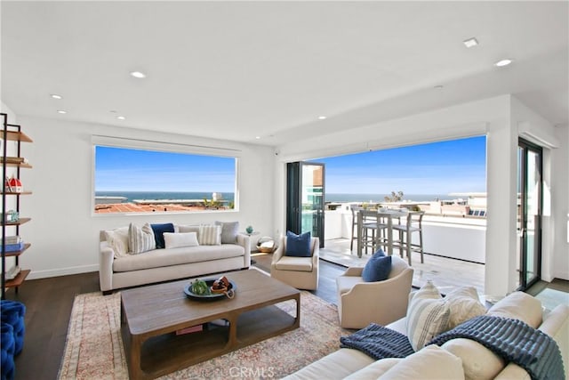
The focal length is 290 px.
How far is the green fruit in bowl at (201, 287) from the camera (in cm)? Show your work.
Endpoints: (190, 287), (210, 287)
Physical size ≈ 19.3 cm
Size in the image = 210 − 190 = 20 px
Distance from the camera = focal length × physical size / size in the image = 290 × 19.3 / 20 = 279.9 cm
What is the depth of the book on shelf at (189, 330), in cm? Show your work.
Endpoints: (175, 333), (203, 327)
Physical size ≈ 27.0 cm
Size in the image = √((203 − 175)² + (333 − 327)²) = 29 px
Distance from the camera = focal length × physical size / size in the image = 290 × 27.0 / 29 = 270.0 cm
